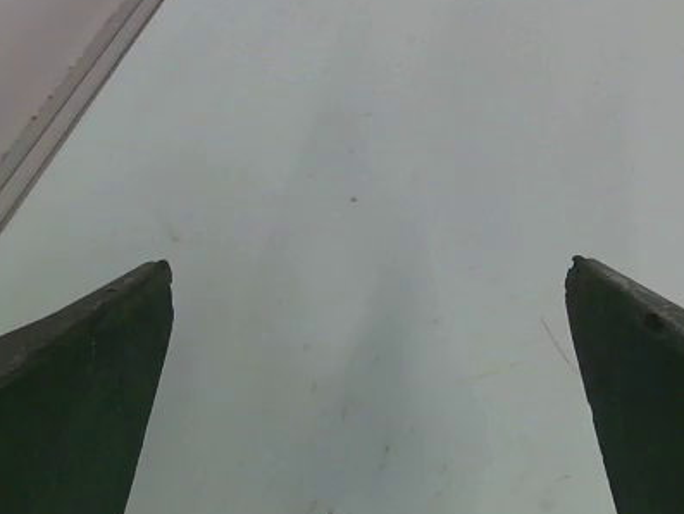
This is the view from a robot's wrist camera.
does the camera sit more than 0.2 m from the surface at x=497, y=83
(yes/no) yes
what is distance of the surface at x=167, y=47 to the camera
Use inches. Approximately 13.5 in.
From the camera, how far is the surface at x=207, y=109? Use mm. 320 mm.
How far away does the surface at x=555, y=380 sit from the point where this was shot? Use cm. Roughly 23.9 cm from the viewpoint.
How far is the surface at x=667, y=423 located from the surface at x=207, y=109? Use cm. Estimated: 26.4 cm.
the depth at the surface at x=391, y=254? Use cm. 27.0 cm.
